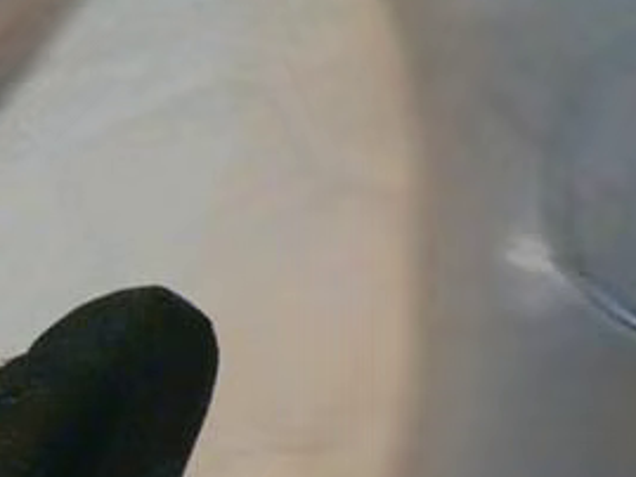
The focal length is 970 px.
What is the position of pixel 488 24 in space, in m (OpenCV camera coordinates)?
(0.043, -0.054, 0.244)

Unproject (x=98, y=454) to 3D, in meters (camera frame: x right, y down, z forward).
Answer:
(-0.016, 0.016, 0.075)

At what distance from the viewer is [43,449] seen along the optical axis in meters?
0.071

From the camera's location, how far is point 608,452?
0.173 m

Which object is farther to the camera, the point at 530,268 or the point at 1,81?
the point at 1,81

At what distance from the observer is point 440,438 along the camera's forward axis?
206 mm

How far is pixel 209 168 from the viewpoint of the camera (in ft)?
1.488

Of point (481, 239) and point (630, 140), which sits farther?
point (481, 239)

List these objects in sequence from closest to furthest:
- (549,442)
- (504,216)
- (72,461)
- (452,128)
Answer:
(72,461)
(549,442)
(504,216)
(452,128)

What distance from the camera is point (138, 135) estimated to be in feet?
1.600

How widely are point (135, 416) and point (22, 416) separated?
10mm

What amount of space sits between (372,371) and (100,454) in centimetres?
27.8

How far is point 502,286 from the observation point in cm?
20.2

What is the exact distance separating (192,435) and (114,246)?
341mm

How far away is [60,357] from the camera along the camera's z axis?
8.6 centimetres

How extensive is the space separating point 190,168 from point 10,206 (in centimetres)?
9.0

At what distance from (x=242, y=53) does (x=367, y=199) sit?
0.143m

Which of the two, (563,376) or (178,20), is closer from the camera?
(563,376)

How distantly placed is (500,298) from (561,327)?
0.062ft

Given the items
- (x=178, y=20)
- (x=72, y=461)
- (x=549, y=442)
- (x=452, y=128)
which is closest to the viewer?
(x=72, y=461)

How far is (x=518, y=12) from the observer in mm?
235

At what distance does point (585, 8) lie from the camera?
0.720 ft

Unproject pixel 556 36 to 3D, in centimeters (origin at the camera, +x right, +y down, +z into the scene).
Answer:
(5.6, -4.7, 22.1)
